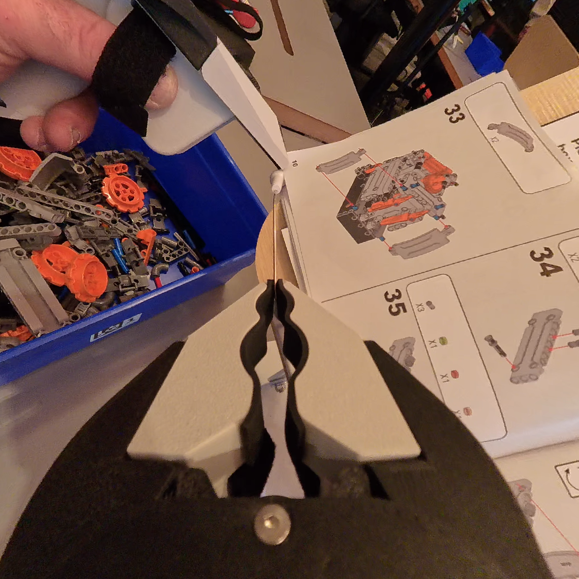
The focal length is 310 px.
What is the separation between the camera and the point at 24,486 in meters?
0.190

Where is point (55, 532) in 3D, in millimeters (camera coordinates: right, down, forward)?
(-39, 41, 47)

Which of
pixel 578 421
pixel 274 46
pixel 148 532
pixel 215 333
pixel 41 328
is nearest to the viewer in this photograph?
pixel 148 532

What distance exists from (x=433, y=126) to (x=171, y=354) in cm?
17.9

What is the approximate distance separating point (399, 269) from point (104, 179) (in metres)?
0.293

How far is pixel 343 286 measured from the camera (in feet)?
0.507

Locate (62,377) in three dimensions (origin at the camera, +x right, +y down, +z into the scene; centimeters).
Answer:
(-17.9, 7.0, 22.9)

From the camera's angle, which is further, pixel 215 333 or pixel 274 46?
pixel 274 46

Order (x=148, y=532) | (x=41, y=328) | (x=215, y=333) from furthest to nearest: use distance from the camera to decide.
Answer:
(x=41, y=328) > (x=215, y=333) > (x=148, y=532)

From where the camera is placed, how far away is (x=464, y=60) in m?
1.901

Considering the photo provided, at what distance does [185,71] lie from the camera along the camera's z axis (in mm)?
149

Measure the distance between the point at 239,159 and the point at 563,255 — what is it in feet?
1.310

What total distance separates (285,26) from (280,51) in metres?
0.102

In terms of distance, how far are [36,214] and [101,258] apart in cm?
5.8

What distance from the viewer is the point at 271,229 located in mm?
182

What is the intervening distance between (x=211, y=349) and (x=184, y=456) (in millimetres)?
34

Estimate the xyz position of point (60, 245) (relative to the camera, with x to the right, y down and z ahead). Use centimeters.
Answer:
(-18.7, -3.4, 24.5)

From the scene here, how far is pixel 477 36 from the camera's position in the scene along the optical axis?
6.470 feet

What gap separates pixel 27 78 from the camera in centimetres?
14.6

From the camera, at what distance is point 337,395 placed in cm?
7.6

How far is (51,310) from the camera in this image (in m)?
0.217

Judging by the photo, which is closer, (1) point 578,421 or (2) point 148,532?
(2) point 148,532
